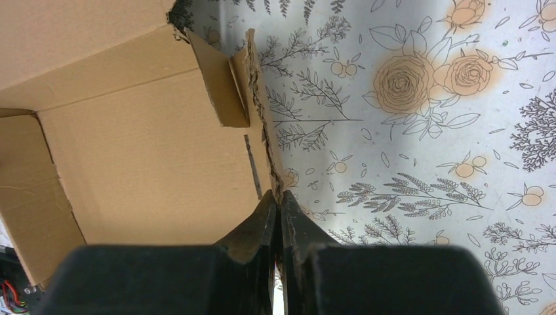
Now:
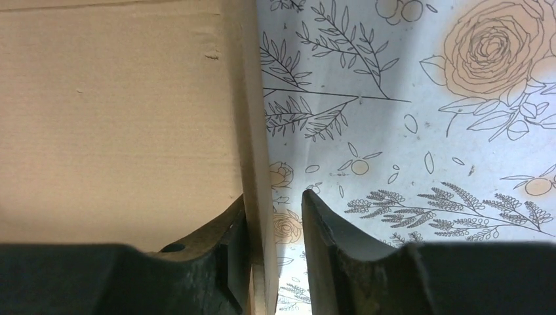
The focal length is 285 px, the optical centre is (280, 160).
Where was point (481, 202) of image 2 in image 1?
[429, 186]
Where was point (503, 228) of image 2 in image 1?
[453, 206]
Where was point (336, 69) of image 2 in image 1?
[315, 105]
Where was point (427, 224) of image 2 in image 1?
[397, 207]
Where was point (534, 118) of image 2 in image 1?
[442, 122]
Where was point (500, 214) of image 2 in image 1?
[446, 194]
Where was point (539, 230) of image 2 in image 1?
[479, 205]
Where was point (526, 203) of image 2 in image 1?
[461, 183]
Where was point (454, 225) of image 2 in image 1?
[416, 207]
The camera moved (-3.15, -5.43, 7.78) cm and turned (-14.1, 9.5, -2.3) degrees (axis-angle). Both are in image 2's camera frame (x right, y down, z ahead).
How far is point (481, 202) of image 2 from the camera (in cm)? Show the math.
Match in image 1: (429, 186)
Lens distortion: small
With the camera's turn undone = (429, 186) rotated by (14.1, -9.5, 2.3) degrees = (374, 121)
Parallax in x = 374 − 481 = -107 px
Pixels from centre = 374 − 280 = 94 px
Depth = (focal length × move right − pixels from centre × move ahead) / parallax = (285 × (-3.15) − 94 × 7.78) / (-107) = (-897.75 − 731.32) / (-107) = -1629.07 / (-107) = 15.2 cm
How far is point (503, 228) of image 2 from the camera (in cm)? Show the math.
Match in image 1: (453, 206)
Lens distortion: small
With the camera's turn undone = (453, 206) rotated by (14.1, -9.5, 2.3) degrees = (392, 140)
Parallax in x = 392 − 503 = -111 px
Pixels from centre = 392 − 280 = 112 px
Depth = (focal length × move right − pixels from centre × move ahead) / parallax = (285 × (-3.15) − 112 × 7.78) / (-111) = (-897.75 − 871.36) / (-111) = -1769.11 / (-111) = 15.9 cm
